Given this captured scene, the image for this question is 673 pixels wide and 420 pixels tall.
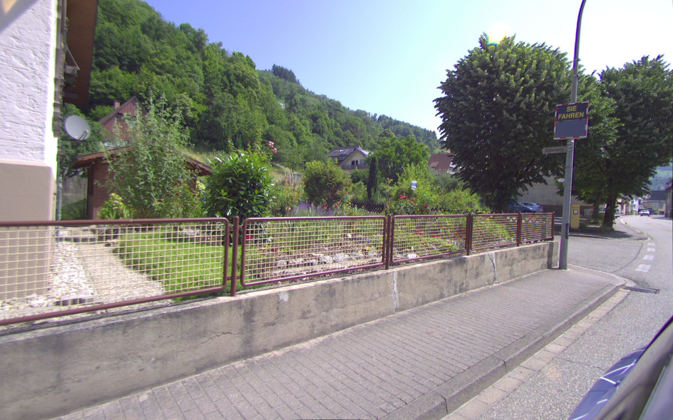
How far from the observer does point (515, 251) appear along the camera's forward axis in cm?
670

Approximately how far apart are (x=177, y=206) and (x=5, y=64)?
3.67 m

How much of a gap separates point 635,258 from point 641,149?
12.6 m

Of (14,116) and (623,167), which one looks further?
(623,167)

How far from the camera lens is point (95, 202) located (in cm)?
1243

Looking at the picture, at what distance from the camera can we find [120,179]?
7.49 meters

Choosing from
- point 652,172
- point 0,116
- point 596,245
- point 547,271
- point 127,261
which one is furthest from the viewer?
point 652,172

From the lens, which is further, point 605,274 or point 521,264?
point 605,274

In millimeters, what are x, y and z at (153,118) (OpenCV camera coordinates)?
(-4127, -1954, 8029)

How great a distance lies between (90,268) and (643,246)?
58.6 ft

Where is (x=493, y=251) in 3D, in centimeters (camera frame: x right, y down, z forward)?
(285, 77, 613)

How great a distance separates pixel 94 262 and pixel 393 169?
54.2 m

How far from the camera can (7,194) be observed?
9.19 ft

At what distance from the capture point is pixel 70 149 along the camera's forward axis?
24.3 metres

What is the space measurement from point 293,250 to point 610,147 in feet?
68.2

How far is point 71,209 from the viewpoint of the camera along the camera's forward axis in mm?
15228

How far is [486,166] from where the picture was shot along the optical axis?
19726 mm

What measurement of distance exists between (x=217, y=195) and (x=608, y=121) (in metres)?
18.4

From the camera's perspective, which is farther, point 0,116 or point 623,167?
point 623,167

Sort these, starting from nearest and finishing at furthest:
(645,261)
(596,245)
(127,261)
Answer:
(127,261), (645,261), (596,245)

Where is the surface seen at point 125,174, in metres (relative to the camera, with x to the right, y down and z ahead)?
(-4.32, -0.65, 7.27)

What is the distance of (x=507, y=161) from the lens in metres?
18.0

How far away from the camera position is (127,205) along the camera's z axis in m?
7.40
